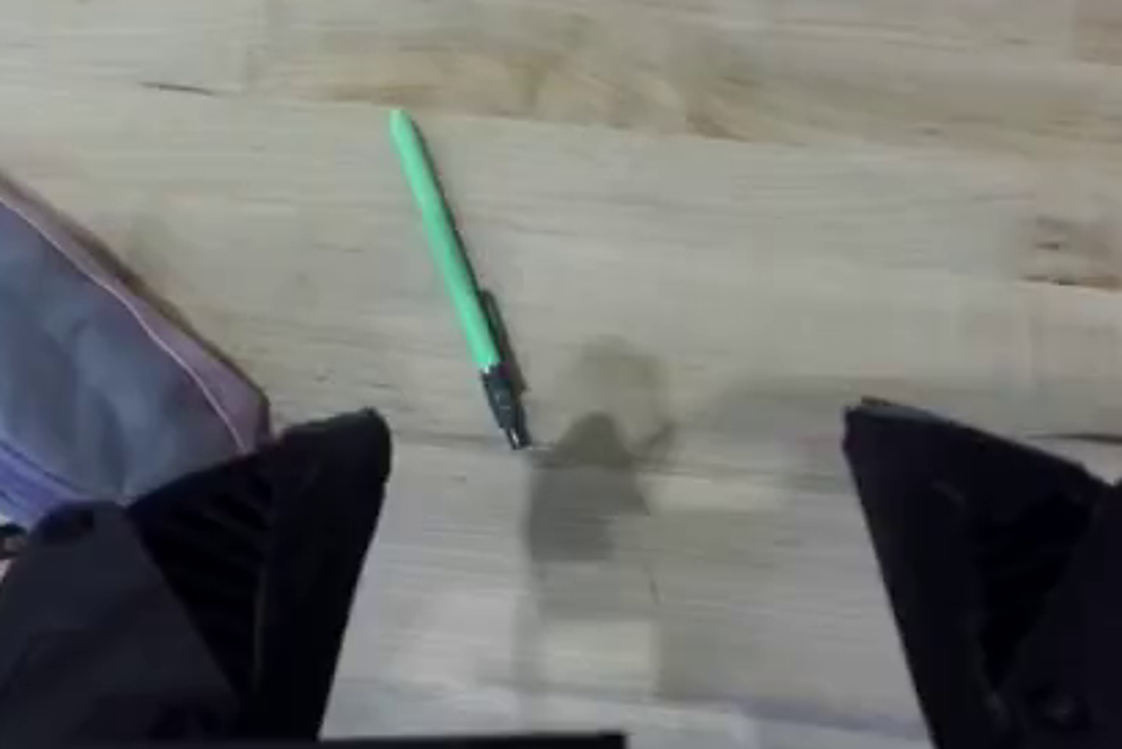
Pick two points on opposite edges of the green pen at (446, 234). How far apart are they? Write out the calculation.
Physical size: about 14.5 cm
Opposite edges: (400, 111), (526, 445)
Size in the image = sqrt((526 - 400)^2 + (445 - 111)^2) = 357 px
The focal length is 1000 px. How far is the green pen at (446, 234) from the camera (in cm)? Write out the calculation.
Depth = focal length * physical size / size in the image = 1000 * 14.5 / 357 = 40.6 cm
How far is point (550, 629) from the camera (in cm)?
39.2
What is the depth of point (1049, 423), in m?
0.388
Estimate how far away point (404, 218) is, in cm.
41.0
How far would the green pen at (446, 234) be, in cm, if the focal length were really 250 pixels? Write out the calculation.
Depth = focal length * physical size / size in the image = 250 * 14.5 / 357 = 10.2 cm
